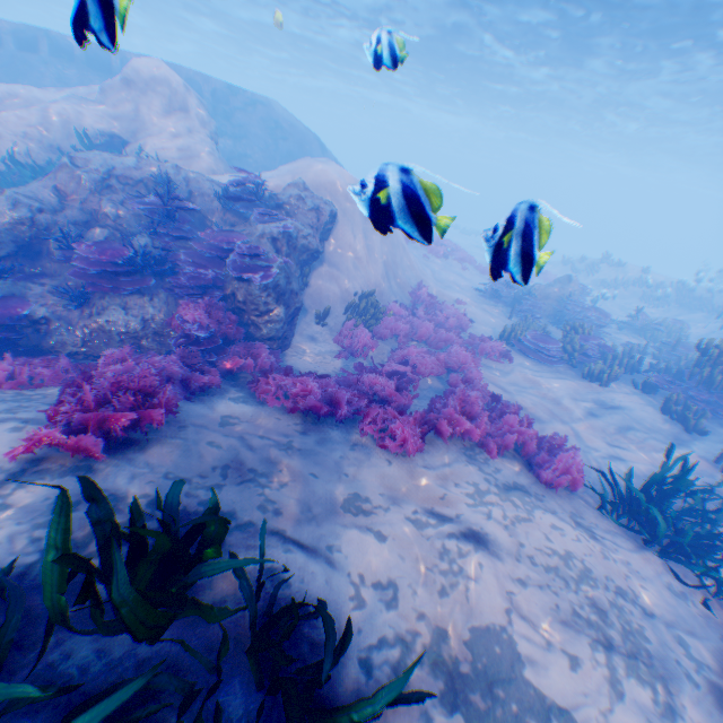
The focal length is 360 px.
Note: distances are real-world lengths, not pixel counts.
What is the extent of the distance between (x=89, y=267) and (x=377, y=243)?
842cm

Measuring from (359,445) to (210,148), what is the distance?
1233cm

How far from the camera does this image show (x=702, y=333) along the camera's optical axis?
19.3m

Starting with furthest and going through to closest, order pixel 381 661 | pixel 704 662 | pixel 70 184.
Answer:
pixel 70 184 > pixel 704 662 > pixel 381 661

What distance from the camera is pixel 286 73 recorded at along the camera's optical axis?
46.0m

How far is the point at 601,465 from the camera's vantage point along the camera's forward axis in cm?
746

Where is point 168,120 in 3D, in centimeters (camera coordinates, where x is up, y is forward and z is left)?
(846, 1268, 676)

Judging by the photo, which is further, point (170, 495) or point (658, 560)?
point (658, 560)

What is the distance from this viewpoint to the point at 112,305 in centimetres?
660

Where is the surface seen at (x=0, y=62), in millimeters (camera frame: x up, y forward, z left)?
(13018, 15750, 15725)

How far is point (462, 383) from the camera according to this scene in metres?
8.39

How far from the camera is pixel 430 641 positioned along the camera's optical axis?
10.7ft

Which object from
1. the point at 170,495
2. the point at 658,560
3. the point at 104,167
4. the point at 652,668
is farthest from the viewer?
the point at 104,167

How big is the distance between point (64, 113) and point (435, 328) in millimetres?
13541

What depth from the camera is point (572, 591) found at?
4.18 m

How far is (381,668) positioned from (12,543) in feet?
9.85

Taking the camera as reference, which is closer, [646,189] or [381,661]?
[381,661]

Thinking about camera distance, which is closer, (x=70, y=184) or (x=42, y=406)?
(x=42, y=406)

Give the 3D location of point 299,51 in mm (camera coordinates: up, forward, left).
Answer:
(29648, 34562, 5886)

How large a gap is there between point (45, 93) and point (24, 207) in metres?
9.70

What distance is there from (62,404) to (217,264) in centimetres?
462

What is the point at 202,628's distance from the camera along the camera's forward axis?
2.62m

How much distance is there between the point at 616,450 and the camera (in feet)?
26.6
